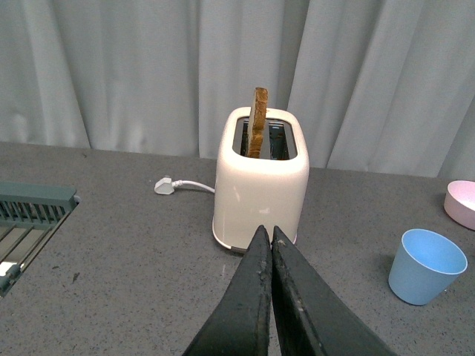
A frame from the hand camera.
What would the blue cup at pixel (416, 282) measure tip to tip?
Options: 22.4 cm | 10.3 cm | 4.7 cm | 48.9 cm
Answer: 10.3 cm
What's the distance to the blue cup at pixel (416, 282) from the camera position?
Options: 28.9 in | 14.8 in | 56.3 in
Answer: 14.8 in
